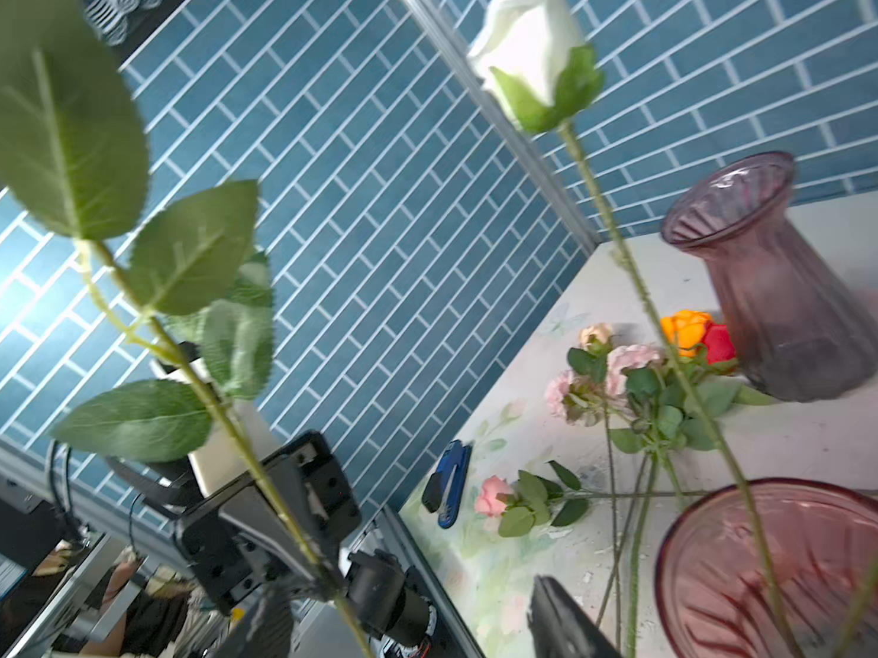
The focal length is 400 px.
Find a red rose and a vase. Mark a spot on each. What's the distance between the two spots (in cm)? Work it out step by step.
Red rose: pixel (720, 348), depth ~ 45.6 cm
Vase: pixel (803, 331), depth ~ 35.9 cm
Offset in the image plane ~ 1.0 cm
Depth offset = 45.6 - 35.9 = 9.7 cm
Total distance = sqrt(offset in the image plane**2 + depth offset**2) = sqrt(1.0**2 + 9.7**2) = 9.8 cm
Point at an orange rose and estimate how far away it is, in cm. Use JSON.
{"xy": [685, 329], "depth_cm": 49.9}
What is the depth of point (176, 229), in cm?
11.7
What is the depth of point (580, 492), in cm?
52.8
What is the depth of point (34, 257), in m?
0.625
